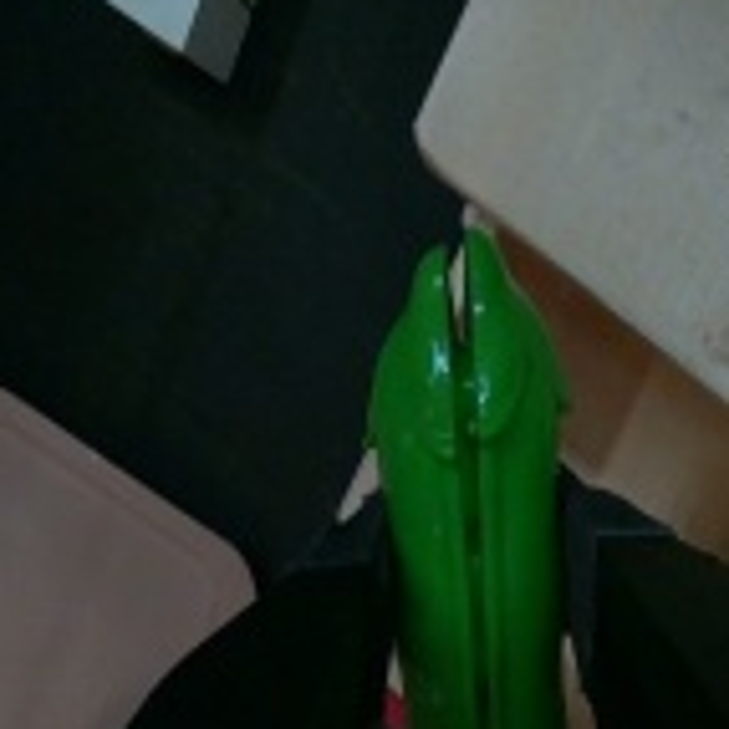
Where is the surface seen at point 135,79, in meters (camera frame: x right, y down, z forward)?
(-0.074, -0.070, 0.274)

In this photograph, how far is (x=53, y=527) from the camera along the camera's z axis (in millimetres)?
282

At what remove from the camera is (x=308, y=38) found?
0.852 feet

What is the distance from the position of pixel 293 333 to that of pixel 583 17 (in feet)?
0.451

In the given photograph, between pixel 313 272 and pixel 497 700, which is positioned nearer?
pixel 497 700

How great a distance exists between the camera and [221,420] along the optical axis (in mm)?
266

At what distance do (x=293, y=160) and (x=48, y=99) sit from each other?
0.286ft

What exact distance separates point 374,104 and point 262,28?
0.041 meters

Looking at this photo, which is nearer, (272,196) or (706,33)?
(706,33)

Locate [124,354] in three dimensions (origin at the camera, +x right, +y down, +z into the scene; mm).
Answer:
(-79, -2, 273)

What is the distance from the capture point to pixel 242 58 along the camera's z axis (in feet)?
0.868

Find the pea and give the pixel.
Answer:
[466,639]

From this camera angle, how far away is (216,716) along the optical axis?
0.080 meters

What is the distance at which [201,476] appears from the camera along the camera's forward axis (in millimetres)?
267

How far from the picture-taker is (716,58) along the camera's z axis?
0.458ft

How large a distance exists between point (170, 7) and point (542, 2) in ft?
0.402

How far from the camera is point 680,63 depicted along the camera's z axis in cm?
14.1

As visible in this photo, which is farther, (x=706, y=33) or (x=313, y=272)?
(x=313, y=272)
